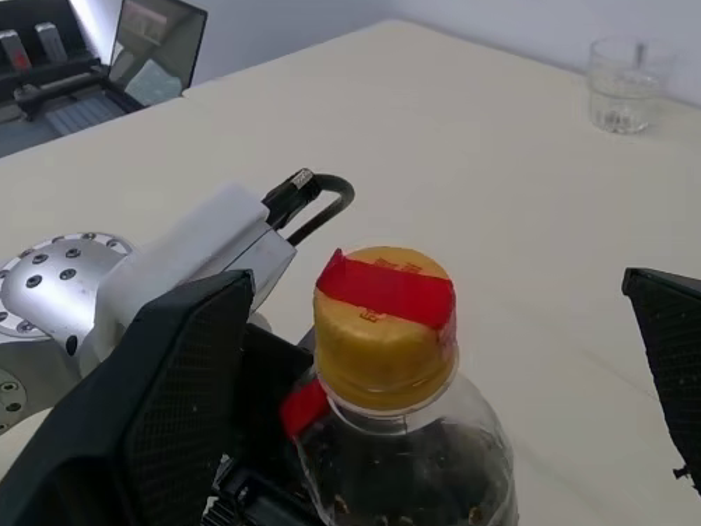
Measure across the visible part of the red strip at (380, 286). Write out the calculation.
Actual span ≈ 2.8 cm
Edges: (323, 270), (453, 308)
Span in the image = √((453 − 323)² + (308 − 270)²) = 135 px
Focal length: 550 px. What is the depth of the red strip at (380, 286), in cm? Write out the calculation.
Distance = focal length × actual span ÷ span in the image = 550 × 2.8 ÷ 135 = 11.4 cm
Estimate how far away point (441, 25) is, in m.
0.890
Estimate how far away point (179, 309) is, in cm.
7.6
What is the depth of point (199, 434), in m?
0.075
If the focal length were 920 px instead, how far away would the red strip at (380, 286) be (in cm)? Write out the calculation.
Distance = focal length × actual span ÷ span in the image = 920 × 2.8 ÷ 135 = 19.1 cm
